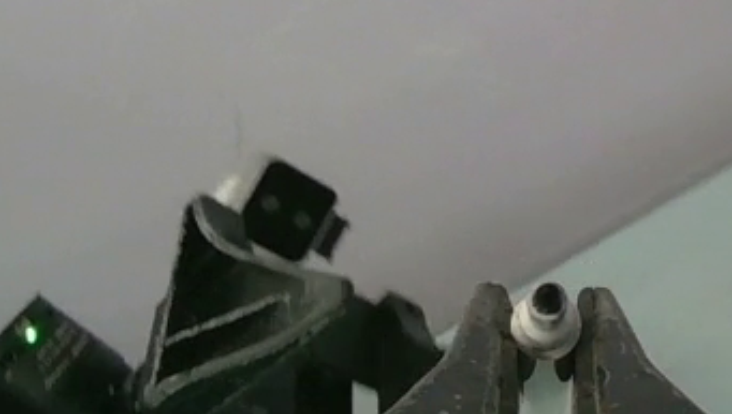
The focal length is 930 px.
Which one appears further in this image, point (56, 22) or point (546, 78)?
point (546, 78)

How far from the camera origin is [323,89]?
0.779m

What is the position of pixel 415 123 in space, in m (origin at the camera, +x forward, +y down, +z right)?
(0.815, -0.073, 0.045)

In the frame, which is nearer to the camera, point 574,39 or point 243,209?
point 243,209

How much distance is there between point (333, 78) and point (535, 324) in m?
0.671

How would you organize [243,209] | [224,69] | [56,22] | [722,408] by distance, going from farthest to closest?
[224,69] → [56,22] → [722,408] → [243,209]

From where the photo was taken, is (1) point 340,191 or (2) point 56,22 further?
(1) point 340,191

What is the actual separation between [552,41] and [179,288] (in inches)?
21.48

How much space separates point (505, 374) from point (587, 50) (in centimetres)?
77.2

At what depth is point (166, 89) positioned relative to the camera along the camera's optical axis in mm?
746

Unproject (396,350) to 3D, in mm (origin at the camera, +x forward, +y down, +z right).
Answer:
(413, 63, 15)

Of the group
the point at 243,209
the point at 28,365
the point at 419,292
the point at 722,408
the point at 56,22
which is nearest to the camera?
the point at 28,365

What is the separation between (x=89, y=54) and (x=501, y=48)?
12.97 inches

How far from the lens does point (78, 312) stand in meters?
0.799

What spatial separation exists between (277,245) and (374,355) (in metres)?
0.073

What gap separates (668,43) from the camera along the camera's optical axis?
0.859m

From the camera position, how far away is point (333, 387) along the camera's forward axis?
1.328 ft

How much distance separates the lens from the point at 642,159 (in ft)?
2.964

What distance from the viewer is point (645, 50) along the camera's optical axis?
854 mm

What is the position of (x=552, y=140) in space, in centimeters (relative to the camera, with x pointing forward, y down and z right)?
(86.5, -6.3, 17.8)

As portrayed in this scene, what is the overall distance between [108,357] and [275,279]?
0.434ft

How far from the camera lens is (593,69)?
0.846 meters

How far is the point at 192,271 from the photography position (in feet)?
1.223
